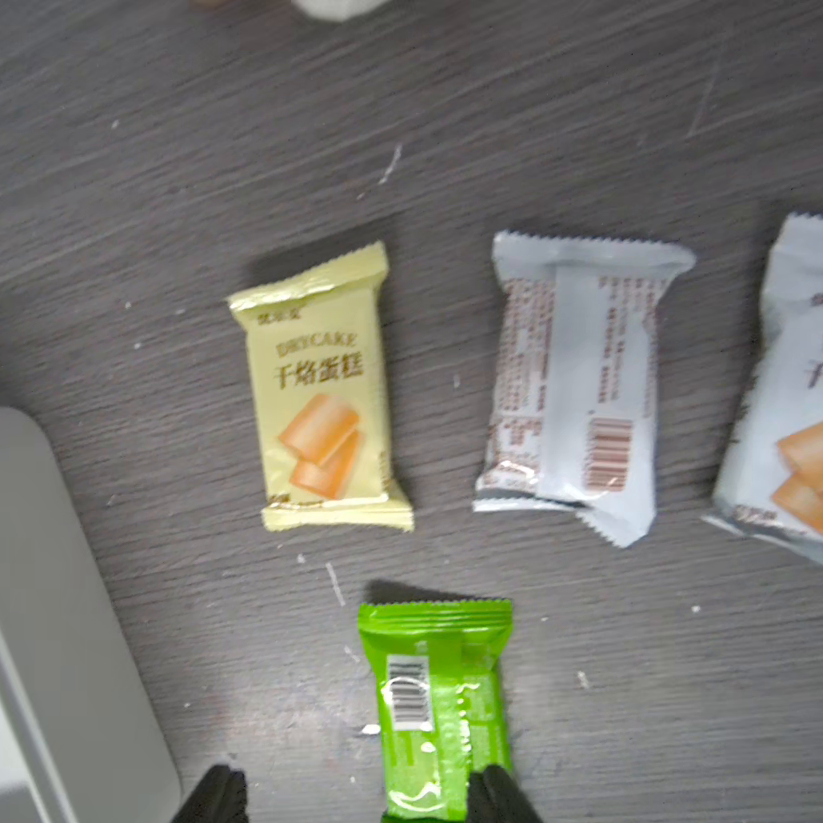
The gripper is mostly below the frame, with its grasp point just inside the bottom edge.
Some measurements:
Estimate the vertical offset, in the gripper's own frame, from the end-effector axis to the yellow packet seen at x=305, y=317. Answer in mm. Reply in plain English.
For the arm to point straight at the yellow packet seen at x=305, y=317, its up/down shift in the end effector's frame is 54 mm up.

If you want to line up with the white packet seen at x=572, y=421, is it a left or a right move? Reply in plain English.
In this image, the white packet seen at x=572, y=421 sits on the gripper's right.

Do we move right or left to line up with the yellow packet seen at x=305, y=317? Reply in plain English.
From the hand's current position, the yellow packet seen at x=305, y=317 is to the left.

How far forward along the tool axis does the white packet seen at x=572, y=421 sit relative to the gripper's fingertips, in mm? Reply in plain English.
Along the gripper's pointing direction, the white packet seen at x=572, y=421 lies ahead of the fingertips by 93 mm.

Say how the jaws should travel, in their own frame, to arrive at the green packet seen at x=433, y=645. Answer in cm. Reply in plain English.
The TCP reaches the green packet seen at x=433, y=645 after a tool-frame translation of 2.0 cm right, 4.6 cm down and 8.4 cm forward.

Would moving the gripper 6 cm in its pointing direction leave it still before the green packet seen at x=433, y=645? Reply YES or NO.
YES

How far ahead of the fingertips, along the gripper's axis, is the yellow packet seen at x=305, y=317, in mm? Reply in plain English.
The remaining forward travel before the fingers are even with the yellow packet seen at x=305, y=317 is 119 mm.

